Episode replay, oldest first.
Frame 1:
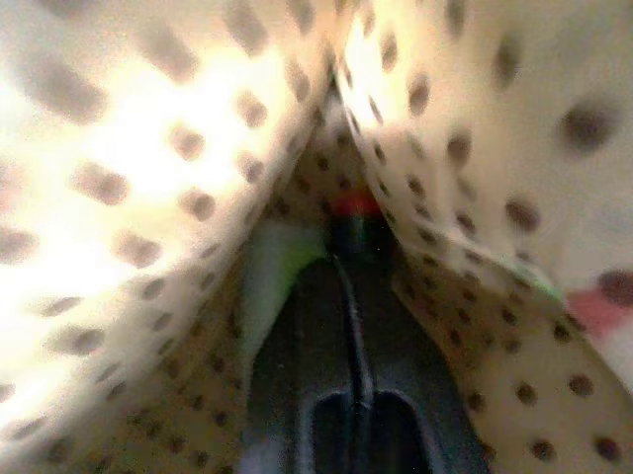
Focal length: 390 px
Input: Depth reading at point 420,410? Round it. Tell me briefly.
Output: Somewhere near 2 inches.
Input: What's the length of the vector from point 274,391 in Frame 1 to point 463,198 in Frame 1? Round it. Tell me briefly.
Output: Around 2 inches.
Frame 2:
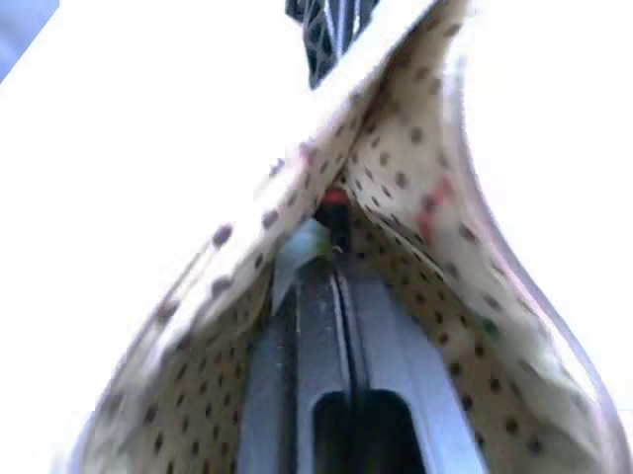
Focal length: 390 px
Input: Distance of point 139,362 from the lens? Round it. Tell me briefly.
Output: It's about 2 inches away.
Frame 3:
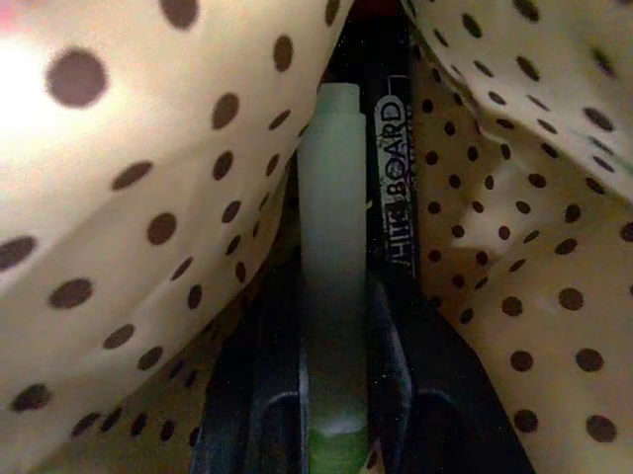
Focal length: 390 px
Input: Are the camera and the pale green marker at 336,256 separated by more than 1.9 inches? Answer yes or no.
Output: Yes.
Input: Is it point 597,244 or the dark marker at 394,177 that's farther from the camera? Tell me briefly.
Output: Probably the dark marker at 394,177.
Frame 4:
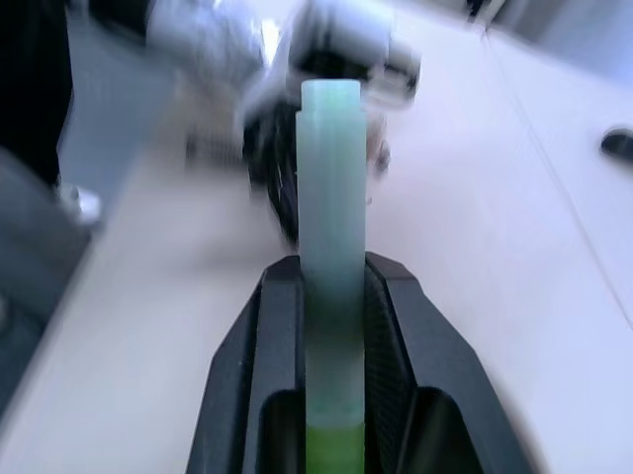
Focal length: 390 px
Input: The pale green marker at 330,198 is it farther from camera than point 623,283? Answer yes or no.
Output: No.
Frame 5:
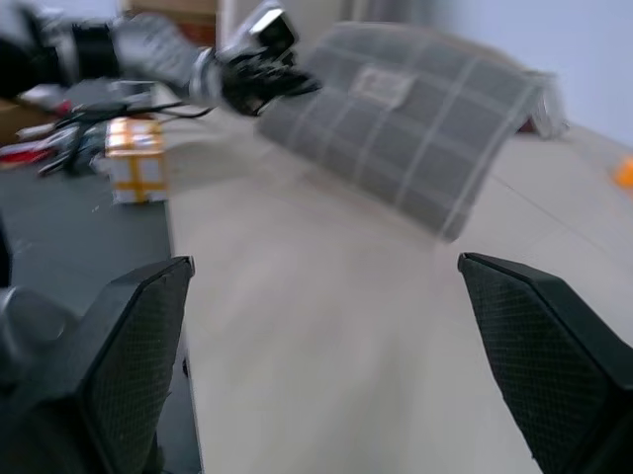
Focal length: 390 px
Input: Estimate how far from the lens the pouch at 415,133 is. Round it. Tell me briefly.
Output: The camera is 15 inches from the pouch at 415,133.
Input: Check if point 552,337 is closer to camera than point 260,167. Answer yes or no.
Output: Yes.
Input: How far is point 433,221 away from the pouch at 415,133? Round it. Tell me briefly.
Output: Roughly 3 inches in a straight line.
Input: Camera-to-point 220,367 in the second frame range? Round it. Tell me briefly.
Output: Its depth is about 3 inches.
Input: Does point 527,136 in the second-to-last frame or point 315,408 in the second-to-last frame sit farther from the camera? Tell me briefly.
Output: I'd go with point 527,136 in the second-to-last frame.
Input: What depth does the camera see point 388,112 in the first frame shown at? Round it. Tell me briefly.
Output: Approximately 3 inches.
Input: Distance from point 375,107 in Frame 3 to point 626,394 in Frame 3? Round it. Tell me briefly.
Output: About 3 inches.
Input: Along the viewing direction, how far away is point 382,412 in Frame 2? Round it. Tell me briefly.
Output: I'd say 2 inches.
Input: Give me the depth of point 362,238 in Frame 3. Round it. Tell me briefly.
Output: I'd say 3 inches.
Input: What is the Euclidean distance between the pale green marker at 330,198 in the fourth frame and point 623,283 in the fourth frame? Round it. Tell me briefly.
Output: My estimate is 15 inches.
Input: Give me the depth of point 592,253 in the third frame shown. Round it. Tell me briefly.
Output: Close to 3 inches.
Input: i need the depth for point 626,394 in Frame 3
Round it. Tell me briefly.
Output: Point 626,394 in Frame 3 sits about 3 inches away.
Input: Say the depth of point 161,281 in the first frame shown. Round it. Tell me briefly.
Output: Roughly 3 inches from the viewpoint.
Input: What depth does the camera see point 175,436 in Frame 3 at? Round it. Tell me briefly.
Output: Its depth is about 3 inches.
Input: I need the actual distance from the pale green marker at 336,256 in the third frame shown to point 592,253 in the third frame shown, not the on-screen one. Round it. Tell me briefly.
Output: Estimated: 2 inches.
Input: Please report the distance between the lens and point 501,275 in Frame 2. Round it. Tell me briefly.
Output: Looks like 2 inches.
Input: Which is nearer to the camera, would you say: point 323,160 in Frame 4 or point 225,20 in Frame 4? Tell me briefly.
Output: Looks like point 323,160 in Frame 4.
